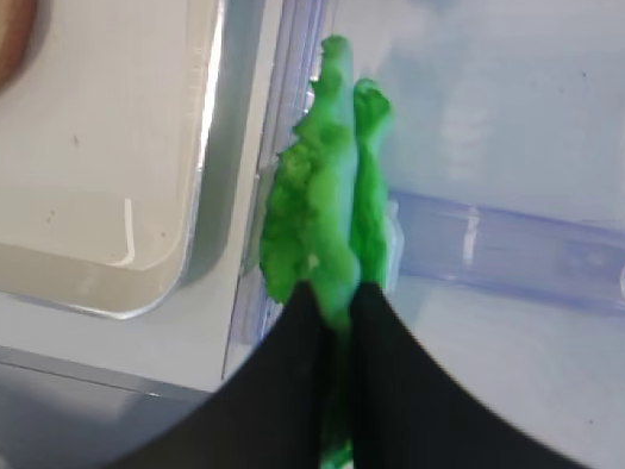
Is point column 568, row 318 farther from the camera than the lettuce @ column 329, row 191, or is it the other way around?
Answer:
point column 568, row 318
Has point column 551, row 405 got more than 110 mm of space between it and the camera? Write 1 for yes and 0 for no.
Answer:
1
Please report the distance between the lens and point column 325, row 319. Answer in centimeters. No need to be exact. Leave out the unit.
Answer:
11
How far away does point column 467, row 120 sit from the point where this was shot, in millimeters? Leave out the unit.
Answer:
215
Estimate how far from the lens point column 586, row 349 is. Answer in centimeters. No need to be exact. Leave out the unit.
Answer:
23
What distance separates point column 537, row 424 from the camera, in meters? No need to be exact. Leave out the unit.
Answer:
0.24
